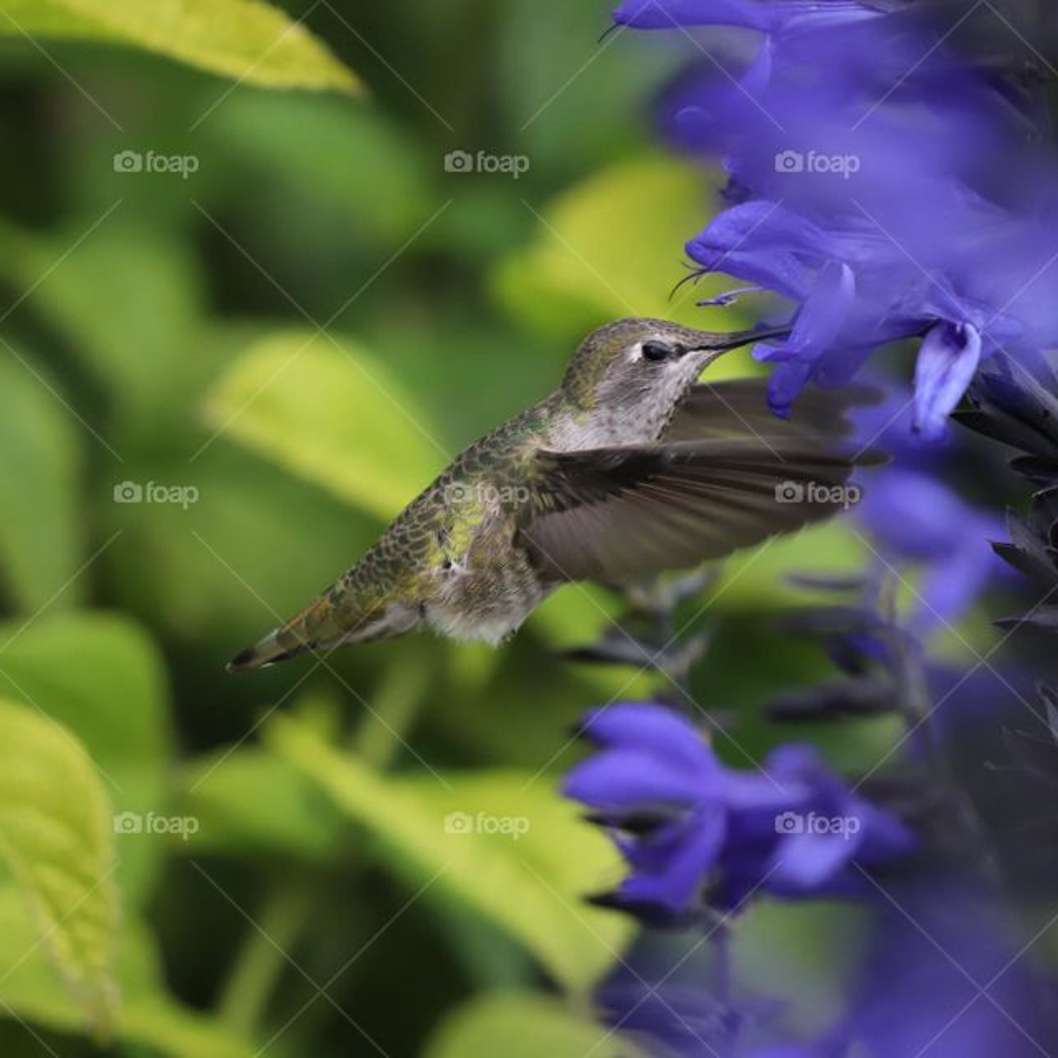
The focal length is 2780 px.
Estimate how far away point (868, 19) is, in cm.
34.4
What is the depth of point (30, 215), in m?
0.683
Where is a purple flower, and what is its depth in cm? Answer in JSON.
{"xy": [723, 817], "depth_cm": 38.6}
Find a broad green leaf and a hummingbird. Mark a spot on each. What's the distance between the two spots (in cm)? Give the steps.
Broad green leaf: at (27, 673), depth ≈ 53.2 cm
Hummingbird: at (590, 493), depth ≈ 40.2 cm
Gap across the image ≈ 10.7 cm
Depth gap = 53.2 − 40.2 = 13.0 cm
Straight-line distance = √(gap across the image² + depth gap²) = √(10.7² + 13.0²) = 16.8 cm
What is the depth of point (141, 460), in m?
0.615
